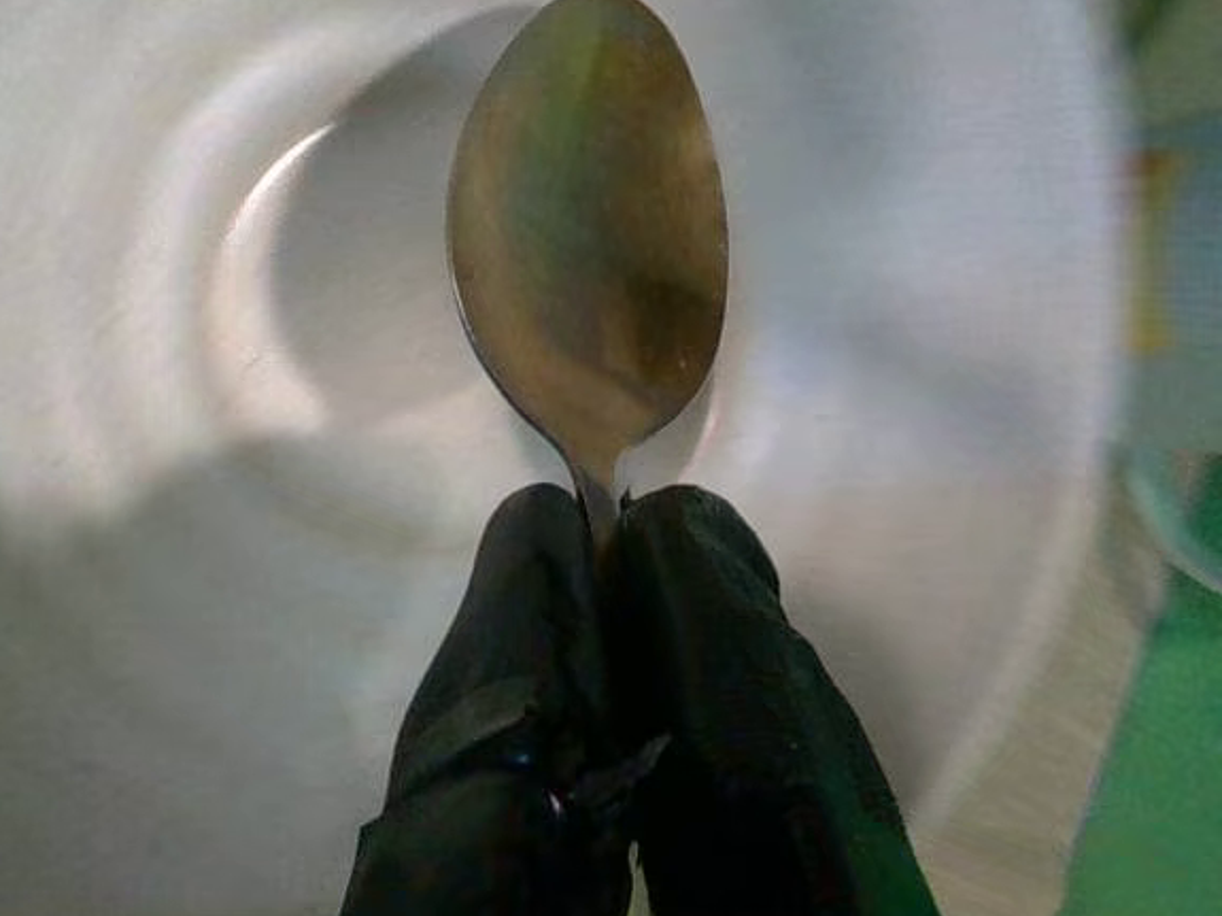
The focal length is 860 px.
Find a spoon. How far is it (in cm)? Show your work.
Position in the image: (587, 209)
Opposite edges: (549, 5), (624, 451)
Apparent span = √((624 - 549)² + (451 - 5)²) = 452 px
True span ≈ 6.1 cm
Depth = focal length · true span / apparent span = 860 · 6.1 / 452 = 11.6 cm
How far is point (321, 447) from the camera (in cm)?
13.1
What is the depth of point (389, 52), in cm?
12.5
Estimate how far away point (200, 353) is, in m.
0.12
